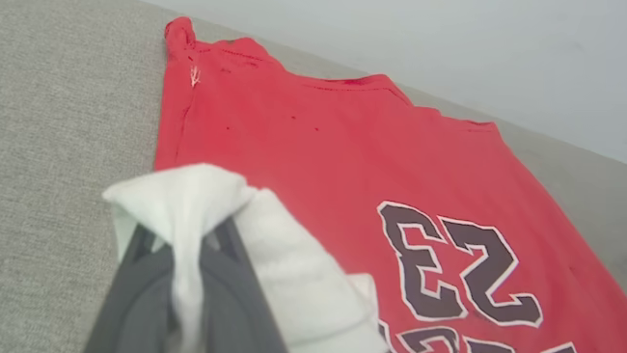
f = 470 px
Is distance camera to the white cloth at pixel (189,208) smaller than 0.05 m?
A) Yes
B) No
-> B
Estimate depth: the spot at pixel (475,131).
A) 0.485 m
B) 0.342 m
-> A
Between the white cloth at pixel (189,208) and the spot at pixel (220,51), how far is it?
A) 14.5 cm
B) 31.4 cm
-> B
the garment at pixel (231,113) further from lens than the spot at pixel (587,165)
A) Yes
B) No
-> B
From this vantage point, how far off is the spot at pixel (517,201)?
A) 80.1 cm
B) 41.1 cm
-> B
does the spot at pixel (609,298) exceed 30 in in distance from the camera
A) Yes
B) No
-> B
